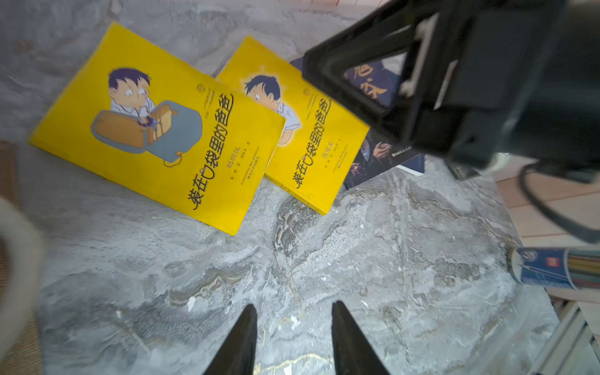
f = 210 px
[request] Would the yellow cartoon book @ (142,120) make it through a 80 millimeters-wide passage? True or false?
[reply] False
